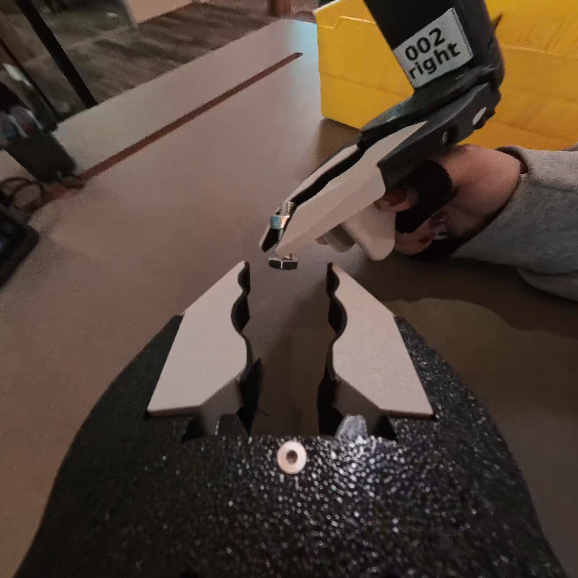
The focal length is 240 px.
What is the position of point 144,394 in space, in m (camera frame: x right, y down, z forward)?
(-0.039, 0.028, 0.065)

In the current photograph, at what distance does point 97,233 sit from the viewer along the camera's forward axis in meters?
0.261

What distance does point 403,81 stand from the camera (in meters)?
0.254

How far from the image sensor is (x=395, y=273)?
216mm

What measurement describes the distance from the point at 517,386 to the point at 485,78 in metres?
0.190

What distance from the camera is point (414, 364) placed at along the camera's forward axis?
2.93 inches

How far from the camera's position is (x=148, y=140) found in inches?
13.72

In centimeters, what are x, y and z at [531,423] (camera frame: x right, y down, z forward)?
(15.4, 8.5, 15.4)

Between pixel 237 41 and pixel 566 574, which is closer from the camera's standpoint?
pixel 566 574

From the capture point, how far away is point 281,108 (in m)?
0.372

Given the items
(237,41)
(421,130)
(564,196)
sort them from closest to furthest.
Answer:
(421,130) < (564,196) < (237,41)

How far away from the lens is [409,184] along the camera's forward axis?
0.132m

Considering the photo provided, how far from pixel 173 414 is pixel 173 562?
0.093 feet

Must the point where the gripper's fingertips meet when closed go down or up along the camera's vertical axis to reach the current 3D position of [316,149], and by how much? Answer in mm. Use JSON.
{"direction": "up", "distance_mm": 167}

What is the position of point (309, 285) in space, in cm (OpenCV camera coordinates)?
(1.8, -0.3, 21.5)

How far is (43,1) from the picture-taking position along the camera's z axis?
3165 millimetres

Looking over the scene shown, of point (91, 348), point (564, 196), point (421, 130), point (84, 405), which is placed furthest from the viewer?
point (91, 348)

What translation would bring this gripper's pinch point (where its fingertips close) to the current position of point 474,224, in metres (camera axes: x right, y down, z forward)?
(0.133, -0.031, 0.021)

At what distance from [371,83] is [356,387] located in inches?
13.49

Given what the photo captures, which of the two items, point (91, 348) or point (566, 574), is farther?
point (91, 348)

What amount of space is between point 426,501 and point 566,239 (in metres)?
0.202

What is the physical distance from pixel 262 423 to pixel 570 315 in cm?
24.7

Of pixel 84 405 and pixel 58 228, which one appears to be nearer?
pixel 84 405

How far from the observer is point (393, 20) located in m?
0.143

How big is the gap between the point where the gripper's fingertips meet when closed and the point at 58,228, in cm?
28.4

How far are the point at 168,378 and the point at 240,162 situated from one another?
30.6 cm

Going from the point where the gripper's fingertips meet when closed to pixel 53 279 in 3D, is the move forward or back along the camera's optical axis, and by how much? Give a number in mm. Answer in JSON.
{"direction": "forward", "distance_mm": 81}
